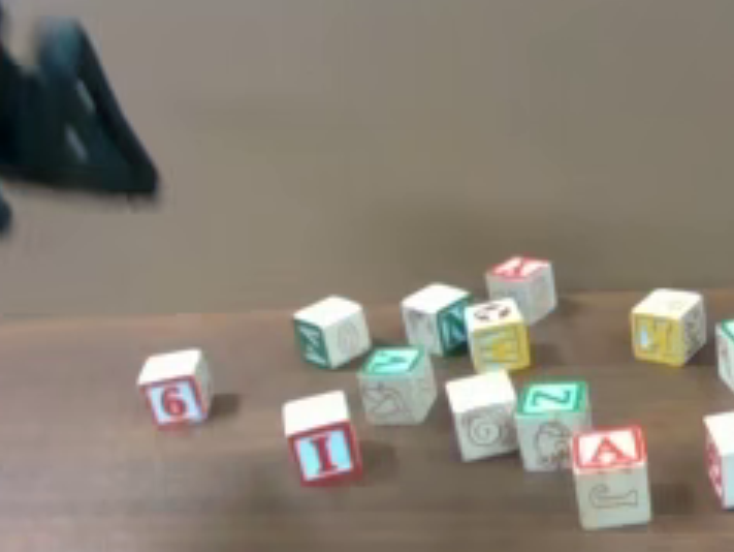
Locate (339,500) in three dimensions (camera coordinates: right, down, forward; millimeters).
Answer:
(-11, 104, 473)

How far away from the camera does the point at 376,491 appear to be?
0.474 m

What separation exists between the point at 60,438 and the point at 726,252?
1.305ft

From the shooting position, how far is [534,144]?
606mm

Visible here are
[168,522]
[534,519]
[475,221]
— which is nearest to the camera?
[534,519]

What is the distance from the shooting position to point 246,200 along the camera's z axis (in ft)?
2.256

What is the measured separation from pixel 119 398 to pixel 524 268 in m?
0.251

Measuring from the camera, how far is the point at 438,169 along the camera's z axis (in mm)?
634

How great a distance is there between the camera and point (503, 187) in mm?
624

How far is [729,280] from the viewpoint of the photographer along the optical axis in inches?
23.55

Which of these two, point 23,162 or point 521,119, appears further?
point 521,119

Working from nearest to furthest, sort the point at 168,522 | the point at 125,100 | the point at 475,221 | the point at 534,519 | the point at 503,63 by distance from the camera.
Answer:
the point at 534,519, the point at 168,522, the point at 503,63, the point at 475,221, the point at 125,100

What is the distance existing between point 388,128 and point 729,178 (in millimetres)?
210

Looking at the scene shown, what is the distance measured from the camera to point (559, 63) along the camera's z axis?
58.1 centimetres

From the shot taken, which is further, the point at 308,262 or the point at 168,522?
the point at 308,262

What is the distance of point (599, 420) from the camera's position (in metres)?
0.487

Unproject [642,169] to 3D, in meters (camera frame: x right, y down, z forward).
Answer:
(0.166, -0.065, 0.589)

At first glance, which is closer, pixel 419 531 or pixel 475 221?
pixel 419 531

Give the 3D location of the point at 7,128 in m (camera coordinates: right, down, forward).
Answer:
(-0.122, -0.051, 0.391)

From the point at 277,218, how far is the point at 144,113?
0.341 ft

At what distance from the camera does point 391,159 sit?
0.642 meters

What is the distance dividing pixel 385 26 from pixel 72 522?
1.043ft

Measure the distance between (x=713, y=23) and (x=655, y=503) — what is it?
0.923 ft
